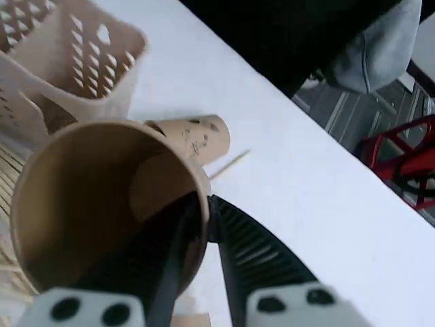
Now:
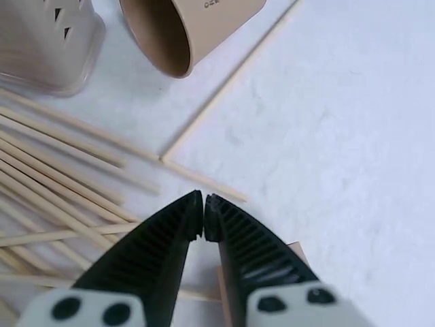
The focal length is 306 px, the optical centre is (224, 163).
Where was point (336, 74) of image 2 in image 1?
[261, 201]
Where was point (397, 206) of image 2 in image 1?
hidden
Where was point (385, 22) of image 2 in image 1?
[299, 174]
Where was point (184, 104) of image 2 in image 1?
hidden
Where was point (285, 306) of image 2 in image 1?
on the gripper
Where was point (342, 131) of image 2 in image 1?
hidden
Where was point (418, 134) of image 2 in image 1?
[303, 253]
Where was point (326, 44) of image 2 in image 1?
[259, 180]
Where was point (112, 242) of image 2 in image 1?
hidden
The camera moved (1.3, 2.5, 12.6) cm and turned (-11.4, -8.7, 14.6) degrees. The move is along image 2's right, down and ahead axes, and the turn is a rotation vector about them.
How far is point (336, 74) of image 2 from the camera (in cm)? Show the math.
Same point in image 1: (261, 201)
Lens distortion: small
With the camera's turn undone = (261, 201) rotated by (11.4, 8.7, -14.6) degrees = (310, 124)
Parallax in y = 124 − 74 = 50 px
Pixels from centre = 124 − 163 = -39 px
Depth = (focal length × move down − pixels from centre × move ahead) / parallax = (306 × 2.5 − (-39) × 12.6) / 50 = (765 − (-491.4)) / 50 = 1256.4 / 50 = 25.1 cm
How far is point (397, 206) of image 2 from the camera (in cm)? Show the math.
Same point in image 1: hidden, so can't triangulate
Depth by eye ≈ 23.9 cm
